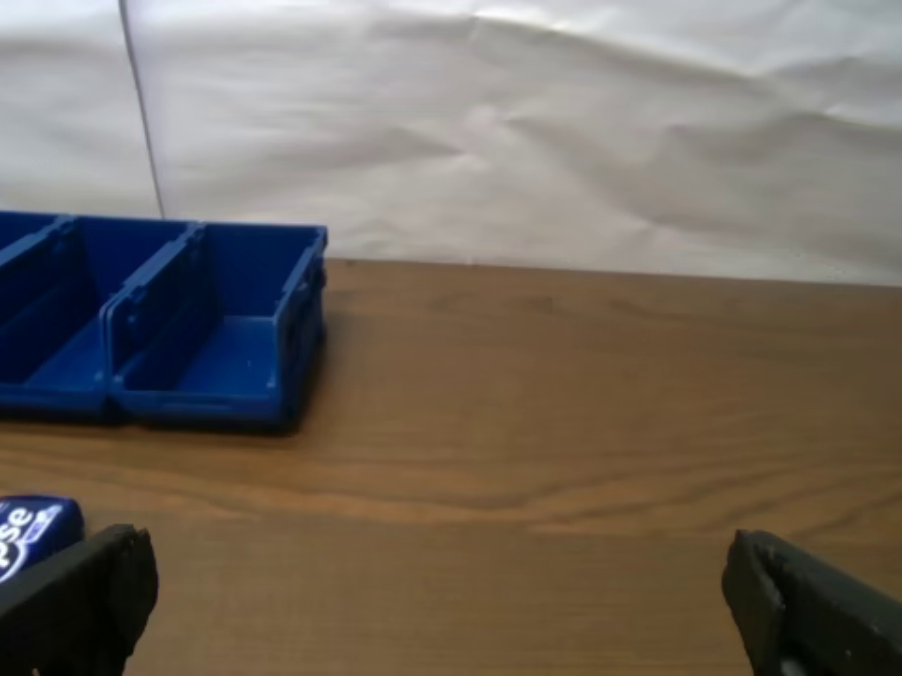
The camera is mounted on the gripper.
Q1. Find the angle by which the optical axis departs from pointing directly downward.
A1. ~60 deg

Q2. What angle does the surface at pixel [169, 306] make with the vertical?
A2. ~1 deg

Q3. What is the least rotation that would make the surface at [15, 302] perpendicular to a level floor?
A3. ~1 deg

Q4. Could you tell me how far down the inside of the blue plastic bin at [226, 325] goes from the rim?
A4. ~3 in

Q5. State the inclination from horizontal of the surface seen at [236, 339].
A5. ~0 deg

